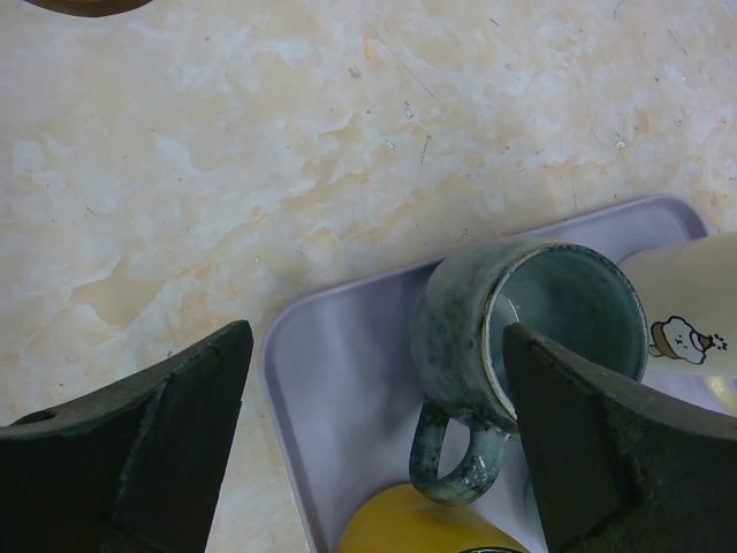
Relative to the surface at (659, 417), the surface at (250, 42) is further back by eighteen centimetres.
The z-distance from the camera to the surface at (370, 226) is twenty-six centimetres.
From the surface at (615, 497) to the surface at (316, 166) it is twenty-one centimetres.
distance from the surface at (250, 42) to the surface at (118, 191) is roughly eleven centimetres
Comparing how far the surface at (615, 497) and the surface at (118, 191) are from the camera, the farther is the surface at (118, 191).
